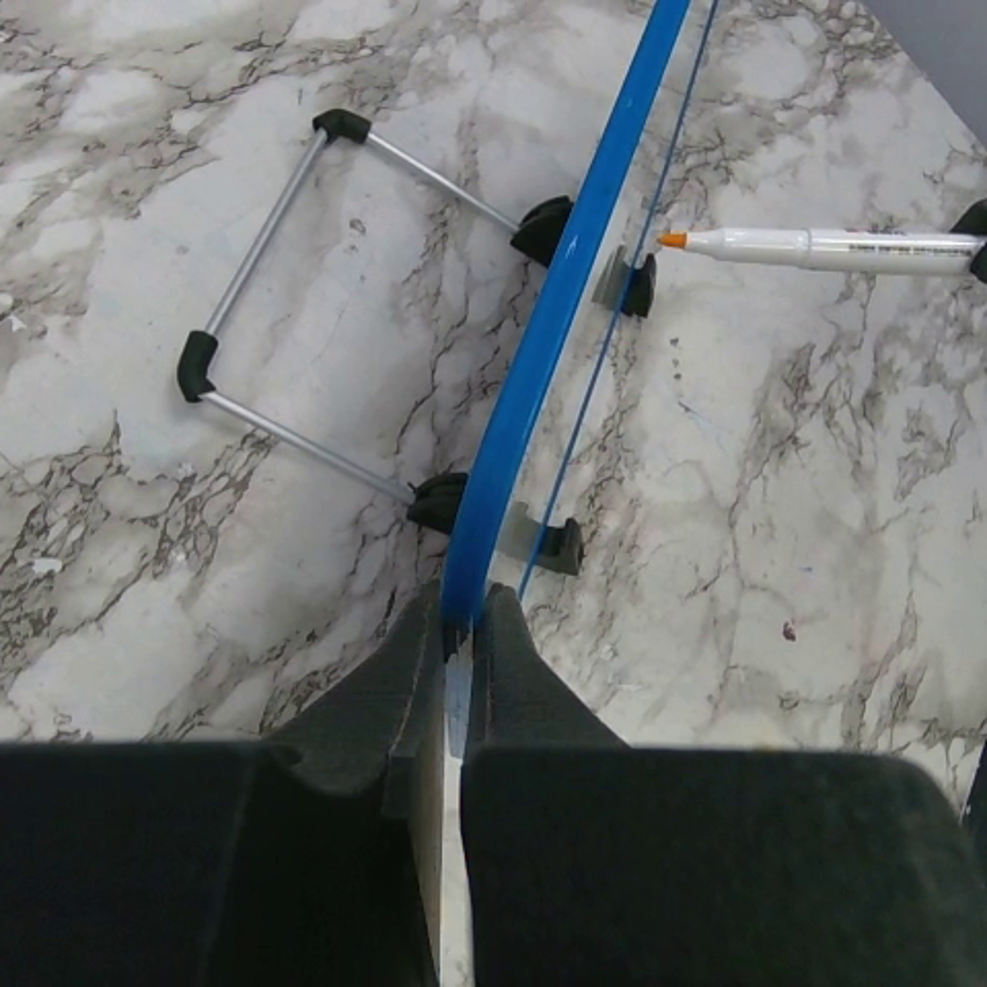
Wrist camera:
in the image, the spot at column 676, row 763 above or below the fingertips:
below
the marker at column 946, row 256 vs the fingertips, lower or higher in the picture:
higher
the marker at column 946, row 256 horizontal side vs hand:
right
